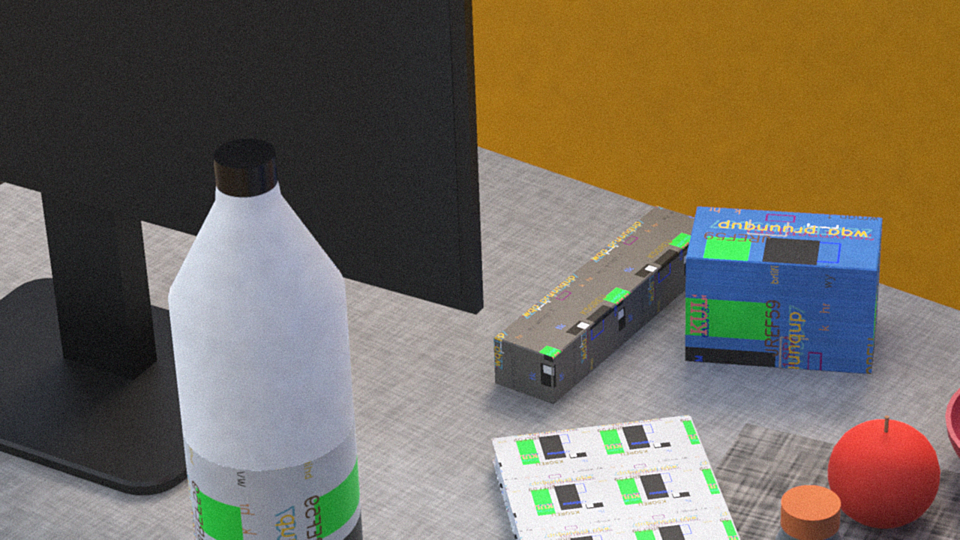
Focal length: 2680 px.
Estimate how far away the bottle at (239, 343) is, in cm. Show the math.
Actual size ~ 8.7 cm
Opposite edges: (173, 348), (348, 336)
Size in pixels = sqrt((348 - 173)**2 + (348 - 336)**2) = 175 px
Depth = focal length * actual size / size in pixels = 2680 * 8.7 / 175 = 133.2 cm
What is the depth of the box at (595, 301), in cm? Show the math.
Actual size ~ 5.5 cm
Opposite edges: (572, 274), (627, 339)
Size in pixels = sqrt((627 - 572)**2 + (339 - 274)**2) = 85 px
Depth = focal length * actual size / size in pixels = 2680 * 5.5 / 85 = 173.4 cm
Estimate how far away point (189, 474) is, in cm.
137.1
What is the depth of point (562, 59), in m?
2.205
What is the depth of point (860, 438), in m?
1.512
